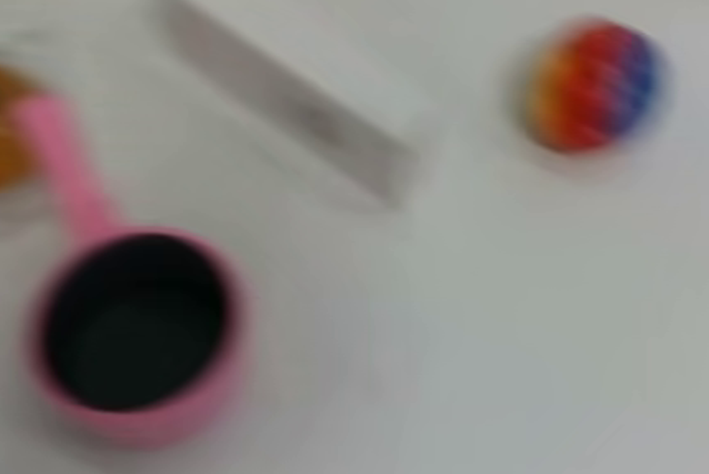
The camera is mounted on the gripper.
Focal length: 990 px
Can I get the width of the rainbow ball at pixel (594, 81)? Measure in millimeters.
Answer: Just about 58 millimeters.
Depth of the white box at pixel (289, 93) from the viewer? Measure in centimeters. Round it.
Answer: That's 46 centimeters.
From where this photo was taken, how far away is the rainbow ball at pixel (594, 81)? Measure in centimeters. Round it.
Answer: Its depth is about 47 centimeters.
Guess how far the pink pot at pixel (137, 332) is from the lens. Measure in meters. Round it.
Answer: That's 0.43 meters.
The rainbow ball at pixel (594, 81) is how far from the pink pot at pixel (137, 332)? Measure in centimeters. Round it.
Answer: About 24 centimeters, straight-line.
